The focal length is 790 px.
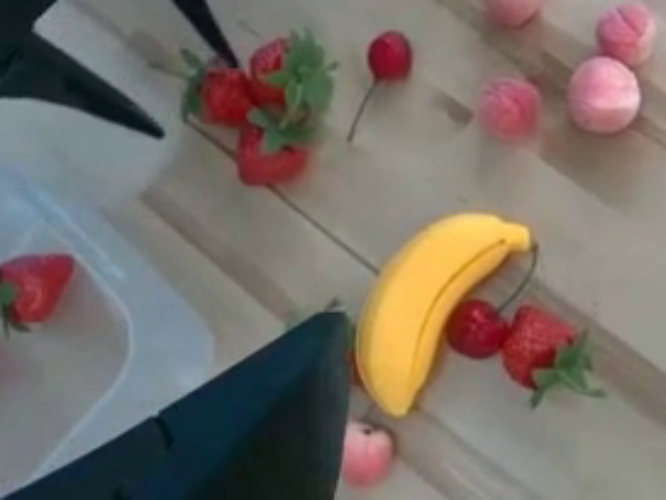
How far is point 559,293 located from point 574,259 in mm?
16

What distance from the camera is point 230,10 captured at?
419 mm

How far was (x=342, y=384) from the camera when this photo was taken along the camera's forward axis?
10.1cm

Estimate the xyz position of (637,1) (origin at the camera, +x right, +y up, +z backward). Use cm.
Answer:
(14.2, 11.7, -34.9)

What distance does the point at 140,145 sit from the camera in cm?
42.2

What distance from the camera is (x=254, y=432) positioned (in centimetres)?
7.4

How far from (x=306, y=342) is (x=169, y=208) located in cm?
32.3

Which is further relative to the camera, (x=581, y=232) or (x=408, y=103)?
(x=408, y=103)

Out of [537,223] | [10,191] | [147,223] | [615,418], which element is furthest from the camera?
[10,191]

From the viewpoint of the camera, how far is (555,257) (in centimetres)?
34.3

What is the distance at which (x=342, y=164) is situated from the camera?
38.4 centimetres

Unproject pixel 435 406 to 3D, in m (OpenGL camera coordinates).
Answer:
(0.046, -0.068, -0.350)

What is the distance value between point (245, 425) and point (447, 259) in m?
0.26

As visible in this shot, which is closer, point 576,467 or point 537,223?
point 576,467

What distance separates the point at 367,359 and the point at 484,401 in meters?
0.06

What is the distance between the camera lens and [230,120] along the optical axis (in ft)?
1.27

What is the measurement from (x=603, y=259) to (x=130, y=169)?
237 mm

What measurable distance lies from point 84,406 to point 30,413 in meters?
0.03

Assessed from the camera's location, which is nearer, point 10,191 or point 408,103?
point 408,103

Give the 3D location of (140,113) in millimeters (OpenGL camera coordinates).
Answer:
(-81, 60, -368)

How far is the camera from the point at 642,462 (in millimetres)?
316

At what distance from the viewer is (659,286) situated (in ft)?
1.07

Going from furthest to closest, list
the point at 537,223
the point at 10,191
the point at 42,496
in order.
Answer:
1. the point at 10,191
2. the point at 537,223
3. the point at 42,496
